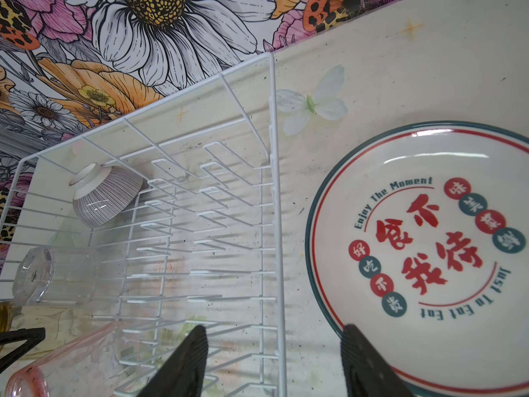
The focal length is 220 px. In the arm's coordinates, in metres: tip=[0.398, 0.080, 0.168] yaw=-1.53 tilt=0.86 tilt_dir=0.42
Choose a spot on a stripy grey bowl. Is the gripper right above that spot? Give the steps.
Stripy grey bowl: at (106, 188)
Going straight down, the gripper lands at: (323, 312)
Error right in the image: about -0.311 m
Error up in the image: about 0.157 m
Image right, in the arm's axes = (cos(yaw), sin(yaw)) = (cos(-1.53), sin(-1.53)) = (0.041, -0.999)
Image up, in the arm's axes = (-sin(yaw), cos(yaw)) = (0.999, 0.041)
Move = error right * image right + error up * image up = -0.311 * (0.041, -0.999) + 0.157 * (0.999, 0.041) = (0.144, 0.317) m
New position = tip + move = (0.398, 0.080) + (0.144, 0.317) = (0.542, 0.397) m
Length of the move = sqrt(0.144^2 + 0.317^2) = 0.348 m
Lined up (within 0.02 m)? 0.348 >= 0.02, so no
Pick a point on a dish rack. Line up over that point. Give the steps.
Dish rack: at (197, 236)
Going straight down, the gripper lands at: (323, 312)
Error right in the image: about -0.186 m
Error up in the image: about 0.088 m
Image right, in the arm's axes = (cos(yaw), sin(yaw)) = (cos(-1.53), sin(-1.53)) = (0.041, -0.999)
Image up, in the arm's axes = (-sin(yaw), cos(yaw)) = (0.999, 0.041)
Move = error right * image right + error up * image up = -0.186 * (0.041, -0.999) + 0.088 * (0.999, 0.041) = (0.080, 0.189) m
New position = tip + move = (0.398, 0.080) + (0.080, 0.189) = (0.478, 0.269) m
Length of the move = sqrt(0.080^2 + 0.189^2) = 0.205 m
Lined up already (within 0.02 m)? 0.205 >= 0.02, so no
